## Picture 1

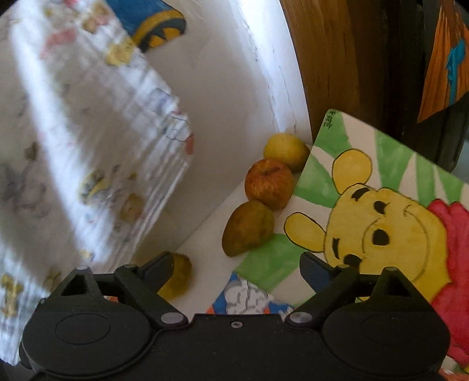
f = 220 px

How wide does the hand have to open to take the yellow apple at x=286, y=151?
roughly 0.062 m
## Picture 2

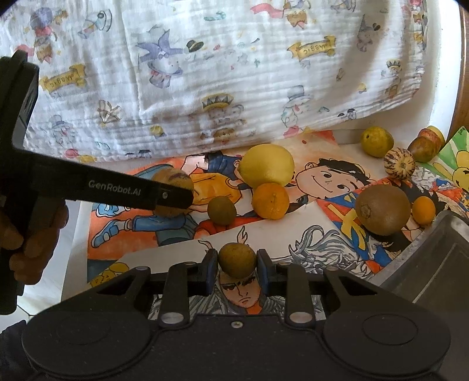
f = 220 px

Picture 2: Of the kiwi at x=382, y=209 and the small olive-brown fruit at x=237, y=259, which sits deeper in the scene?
the kiwi
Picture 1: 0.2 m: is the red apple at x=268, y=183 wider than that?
no
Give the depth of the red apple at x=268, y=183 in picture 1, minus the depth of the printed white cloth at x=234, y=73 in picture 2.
0.044 m
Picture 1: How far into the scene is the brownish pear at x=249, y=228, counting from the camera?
roughly 0.243 m
